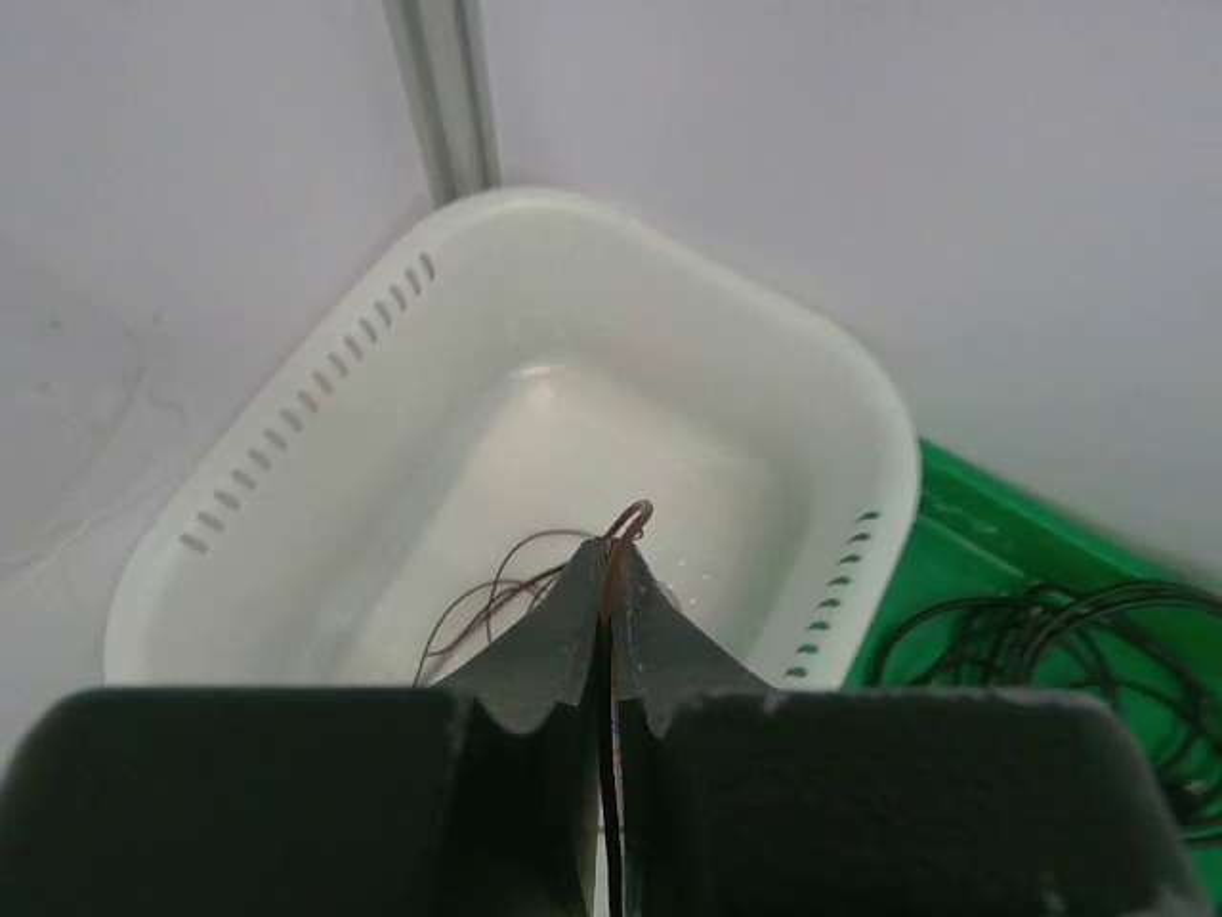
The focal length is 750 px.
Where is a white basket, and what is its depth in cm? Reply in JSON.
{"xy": [541, 363], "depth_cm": 52.9}
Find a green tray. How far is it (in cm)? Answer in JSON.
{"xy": [982, 539], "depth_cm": 48.6}
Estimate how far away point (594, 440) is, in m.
0.521
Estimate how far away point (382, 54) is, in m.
0.337
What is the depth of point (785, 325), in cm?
39.9
